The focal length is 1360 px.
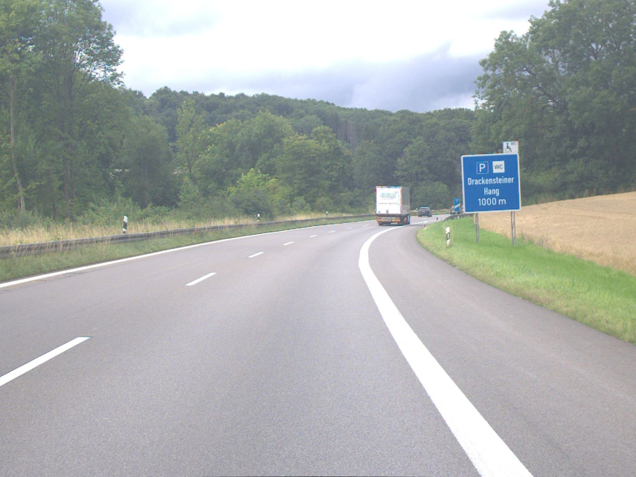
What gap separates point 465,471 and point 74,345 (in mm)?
8055

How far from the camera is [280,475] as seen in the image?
8006mm

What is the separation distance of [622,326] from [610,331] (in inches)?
8.3

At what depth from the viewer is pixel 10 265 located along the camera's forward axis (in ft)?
99.5

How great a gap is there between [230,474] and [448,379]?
4996 millimetres

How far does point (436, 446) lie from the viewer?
29.5ft

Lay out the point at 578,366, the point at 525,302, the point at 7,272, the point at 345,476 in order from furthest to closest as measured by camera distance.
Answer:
1. the point at 7,272
2. the point at 525,302
3. the point at 578,366
4. the point at 345,476

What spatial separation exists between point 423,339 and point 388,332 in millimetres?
1034

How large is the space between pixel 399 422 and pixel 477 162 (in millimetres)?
61898

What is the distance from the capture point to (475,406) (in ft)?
35.9

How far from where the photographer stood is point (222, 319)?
19442 millimetres

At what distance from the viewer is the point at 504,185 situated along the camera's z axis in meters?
71.4

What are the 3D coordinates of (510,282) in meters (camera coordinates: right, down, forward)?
(4.13, 0.94, 29.22)

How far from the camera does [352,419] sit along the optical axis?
10.3m

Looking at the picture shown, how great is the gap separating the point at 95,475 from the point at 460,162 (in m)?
64.3

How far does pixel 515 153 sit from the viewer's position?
234ft

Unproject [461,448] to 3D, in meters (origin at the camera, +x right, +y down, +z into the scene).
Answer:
(0.95, 1.39, 9.09)

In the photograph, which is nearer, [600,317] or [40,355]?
[40,355]

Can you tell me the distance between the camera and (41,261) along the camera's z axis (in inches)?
1315

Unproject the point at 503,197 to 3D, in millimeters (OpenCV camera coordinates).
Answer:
(9725, -2113, 71402)

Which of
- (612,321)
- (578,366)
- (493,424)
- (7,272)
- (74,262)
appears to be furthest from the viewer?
(74,262)

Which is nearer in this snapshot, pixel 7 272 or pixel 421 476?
pixel 421 476

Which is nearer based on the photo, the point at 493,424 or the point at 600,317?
the point at 493,424
